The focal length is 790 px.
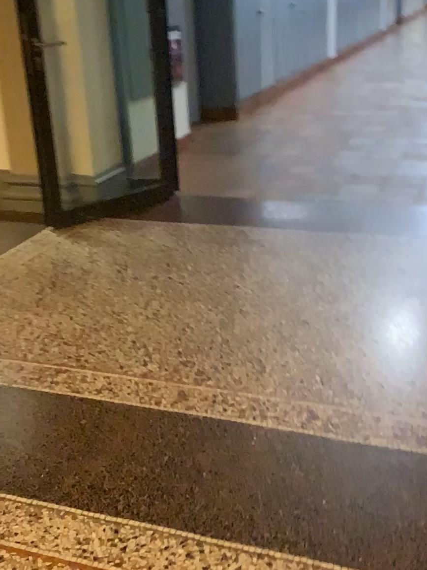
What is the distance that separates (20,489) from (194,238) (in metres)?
2.15

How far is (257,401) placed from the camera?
107 inches

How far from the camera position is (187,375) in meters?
2.89

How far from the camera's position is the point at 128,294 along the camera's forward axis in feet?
11.7

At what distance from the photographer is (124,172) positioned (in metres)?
4.90

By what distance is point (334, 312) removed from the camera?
3310mm

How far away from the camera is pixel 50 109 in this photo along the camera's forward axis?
4508 millimetres

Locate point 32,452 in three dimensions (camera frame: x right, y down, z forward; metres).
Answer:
(-0.55, 0.51, 2.45)

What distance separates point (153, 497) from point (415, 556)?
71cm

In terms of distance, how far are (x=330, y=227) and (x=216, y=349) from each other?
1.42 m

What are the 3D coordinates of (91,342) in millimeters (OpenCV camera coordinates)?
(-488, 226, 3163)

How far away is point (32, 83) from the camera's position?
4542 millimetres

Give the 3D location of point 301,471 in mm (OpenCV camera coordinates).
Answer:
(253, 533, 2309)

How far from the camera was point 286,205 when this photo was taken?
4.52 meters

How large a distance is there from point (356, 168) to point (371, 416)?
2.62m

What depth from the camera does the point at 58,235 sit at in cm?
440
